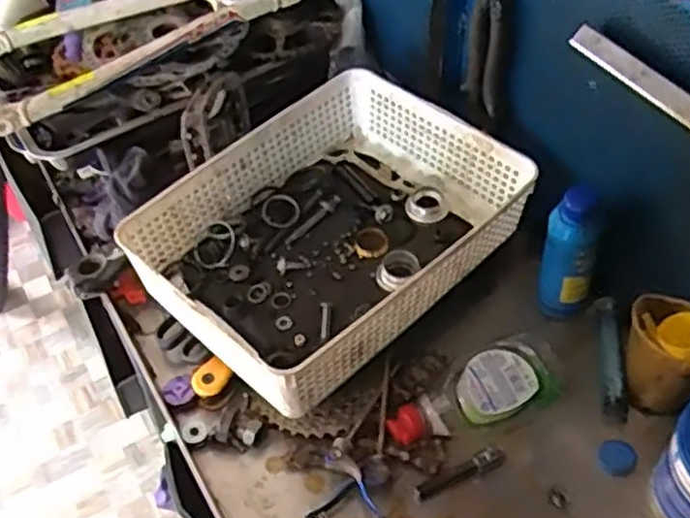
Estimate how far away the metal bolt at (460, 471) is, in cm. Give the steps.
Endpoints: (415, 496), (503, 451)
True size: about 8.5 cm
Size in the image = sqrt((503 - 415)^2 + (496 - 451)^2) = 99 px
Focal length: about 740 px
Depth = focal length * true size / size in the image = 740 * 8.5 / 99 = 63.5 cm
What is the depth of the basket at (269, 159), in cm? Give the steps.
Endpoints: (197, 339), (456, 116)
True size: about 33.2 cm
Size in the image = sqrt((456 - 197)^2 + (339 - 116)^2) = 342 px
Depth = focal length * true size / size in the image = 740 * 33.2 / 342 = 71.8 cm
